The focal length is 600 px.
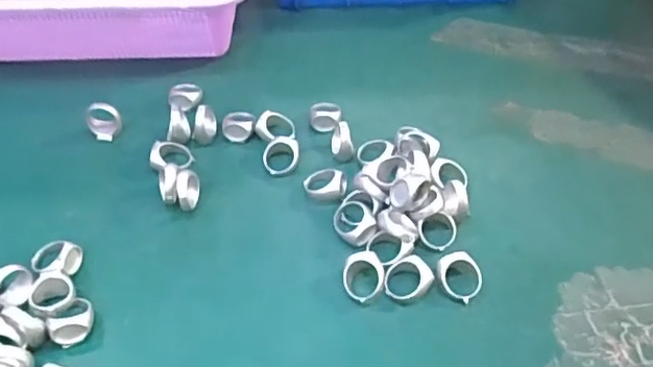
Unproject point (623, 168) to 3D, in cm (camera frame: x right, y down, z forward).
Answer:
(20.2, -1.0, 40.8)

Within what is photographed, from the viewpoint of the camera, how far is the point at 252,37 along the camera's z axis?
0.513 meters

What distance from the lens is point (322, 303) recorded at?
1.127 ft

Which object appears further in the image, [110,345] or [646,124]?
[646,124]

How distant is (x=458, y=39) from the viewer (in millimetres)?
510

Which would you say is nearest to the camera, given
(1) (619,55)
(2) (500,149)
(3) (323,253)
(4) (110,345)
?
(4) (110,345)

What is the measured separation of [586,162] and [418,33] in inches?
7.30

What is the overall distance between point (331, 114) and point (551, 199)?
16.1 cm

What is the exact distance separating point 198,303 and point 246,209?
0.235 ft

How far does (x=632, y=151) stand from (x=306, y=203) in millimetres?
231

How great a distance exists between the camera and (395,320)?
0.335m

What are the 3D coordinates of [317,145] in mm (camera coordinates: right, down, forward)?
(-6, -27, 427)

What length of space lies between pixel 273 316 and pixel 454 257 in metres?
0.109

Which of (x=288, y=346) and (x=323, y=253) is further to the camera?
(x=323, y=253)

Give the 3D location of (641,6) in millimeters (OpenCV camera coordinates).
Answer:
(282, -159, 537)

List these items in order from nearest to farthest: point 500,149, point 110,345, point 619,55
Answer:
point 110,345
point 500,149
point 619,55

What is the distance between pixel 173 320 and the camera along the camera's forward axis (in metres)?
0.338

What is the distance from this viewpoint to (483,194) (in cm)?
39.9

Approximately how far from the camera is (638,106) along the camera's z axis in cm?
44.5

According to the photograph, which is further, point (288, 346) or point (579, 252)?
point (579, 252)

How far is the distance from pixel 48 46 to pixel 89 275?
0.217m

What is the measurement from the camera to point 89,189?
40.3 centimetres

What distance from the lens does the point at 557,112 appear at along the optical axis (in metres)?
0.448
